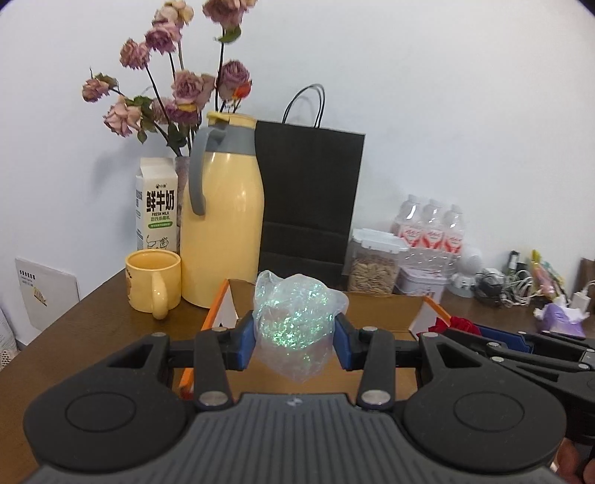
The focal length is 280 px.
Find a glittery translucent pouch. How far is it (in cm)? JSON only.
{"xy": [296, 309], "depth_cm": 13.9}
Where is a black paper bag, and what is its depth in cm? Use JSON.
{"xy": [308, 167], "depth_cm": 52.5}
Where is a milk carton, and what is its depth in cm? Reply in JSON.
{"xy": [156, 178], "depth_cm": 46.2}
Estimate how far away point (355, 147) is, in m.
0.50
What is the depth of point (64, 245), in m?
0.69
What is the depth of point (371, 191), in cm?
64.0
